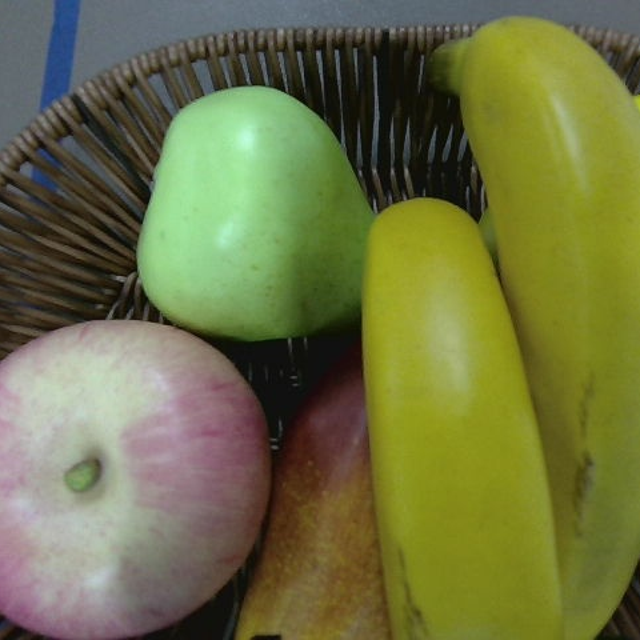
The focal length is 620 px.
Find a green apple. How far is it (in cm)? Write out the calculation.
Pixel: (251, 250)
Opposite edges: (240, 338), (274, 89)
Size in the image = √((274 − 240)² + (338 − 89)²) = 251 px
Physical size ≈ 7.3 cm
Distance from the camera = focal length × physical size / size in the image = 620 × 7.3 / 251 = 18.0 cm
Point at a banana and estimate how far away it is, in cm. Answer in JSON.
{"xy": [586, 216], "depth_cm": 12.9}
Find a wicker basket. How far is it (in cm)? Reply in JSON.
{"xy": [43, 246], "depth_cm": 20.4}
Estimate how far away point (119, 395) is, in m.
0.151
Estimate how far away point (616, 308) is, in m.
0.129
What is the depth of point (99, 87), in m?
0.195
